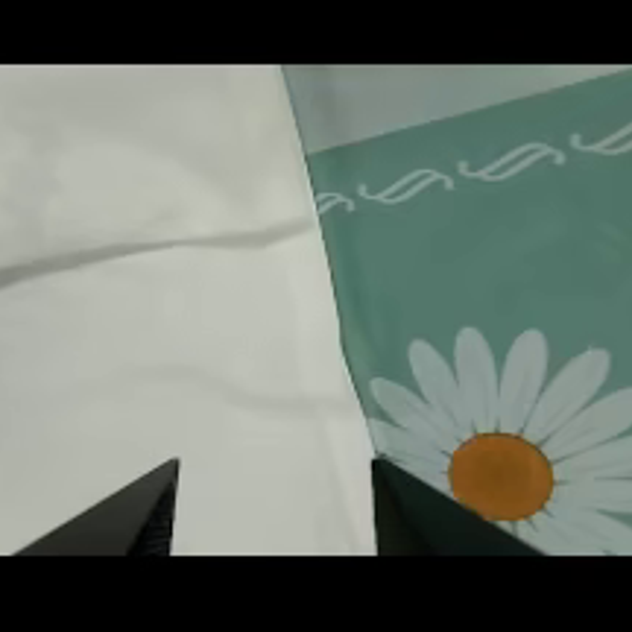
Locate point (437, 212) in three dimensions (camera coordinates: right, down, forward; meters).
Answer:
(0.044, -0.038, 0.251)

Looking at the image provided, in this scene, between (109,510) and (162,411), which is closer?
(109,510)

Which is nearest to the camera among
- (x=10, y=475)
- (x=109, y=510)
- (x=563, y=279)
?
(x=109, y=510)

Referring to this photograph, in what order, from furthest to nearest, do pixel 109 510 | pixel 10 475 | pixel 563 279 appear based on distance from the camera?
pixel 10 475 → pixel 563 279 → pixel 109 510

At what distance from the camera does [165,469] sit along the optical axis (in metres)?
0.178

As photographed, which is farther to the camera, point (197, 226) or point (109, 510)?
point (197, 226)

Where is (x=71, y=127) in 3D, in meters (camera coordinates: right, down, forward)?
(-0.103, -0.080, 0.281)

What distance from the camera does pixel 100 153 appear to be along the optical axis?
0.281 metres

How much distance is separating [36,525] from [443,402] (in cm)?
23.9

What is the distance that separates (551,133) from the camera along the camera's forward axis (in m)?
0.233

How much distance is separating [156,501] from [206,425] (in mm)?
149

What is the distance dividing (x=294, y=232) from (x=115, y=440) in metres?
0.144

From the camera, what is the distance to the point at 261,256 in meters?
0.275

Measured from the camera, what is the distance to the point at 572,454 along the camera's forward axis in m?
0.262

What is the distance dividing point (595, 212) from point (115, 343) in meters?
0.207

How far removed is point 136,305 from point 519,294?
0.534 ft

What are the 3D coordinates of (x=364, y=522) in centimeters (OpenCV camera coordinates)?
(2.2, 9.2, 29.8)

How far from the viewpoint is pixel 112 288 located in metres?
0.300

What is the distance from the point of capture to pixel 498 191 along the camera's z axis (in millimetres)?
243

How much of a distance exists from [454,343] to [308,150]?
0.304ft

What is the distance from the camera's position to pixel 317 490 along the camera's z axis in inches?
11.80

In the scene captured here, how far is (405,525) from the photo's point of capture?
6.46 inches

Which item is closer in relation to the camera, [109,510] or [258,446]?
[109,510]
